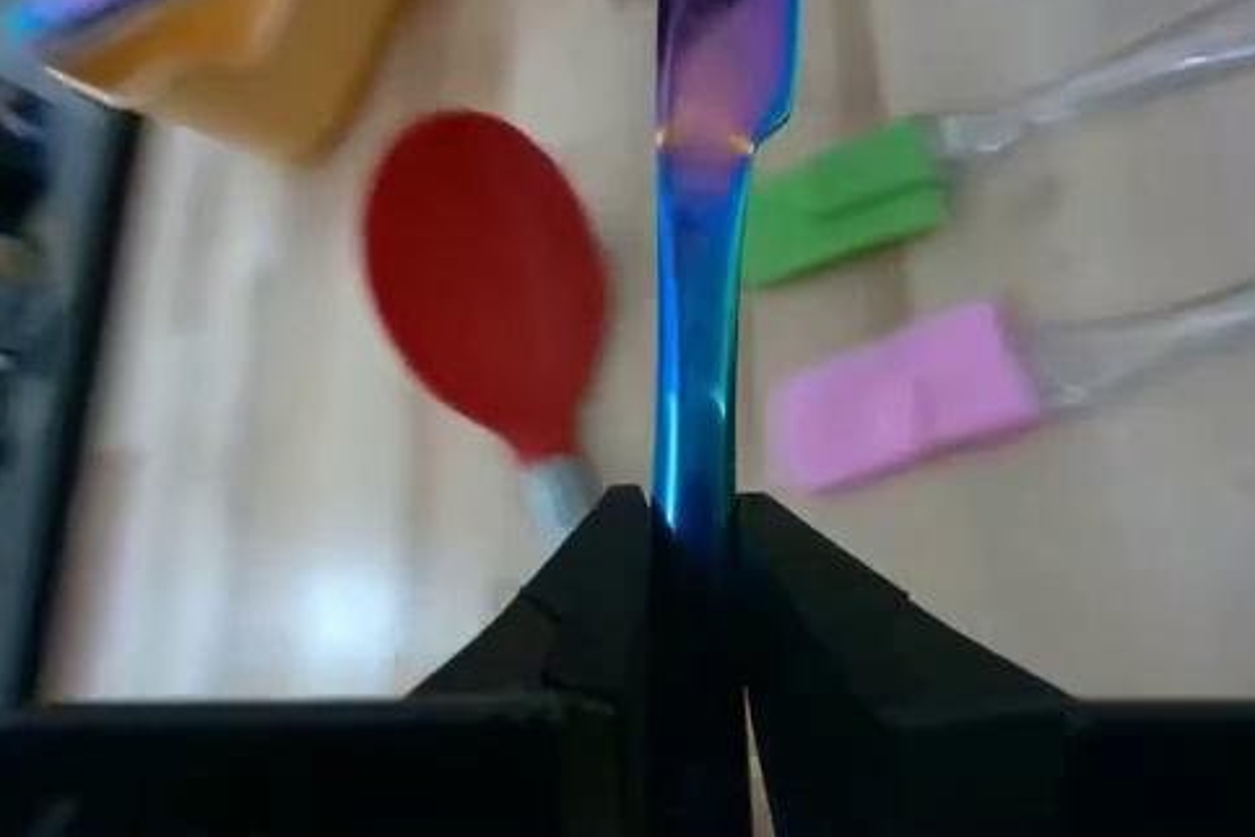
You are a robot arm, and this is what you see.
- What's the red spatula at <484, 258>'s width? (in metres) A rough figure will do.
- 0.07 m
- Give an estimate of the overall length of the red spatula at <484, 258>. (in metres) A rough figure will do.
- 0.10 m
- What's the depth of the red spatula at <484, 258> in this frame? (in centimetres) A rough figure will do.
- 26 cm
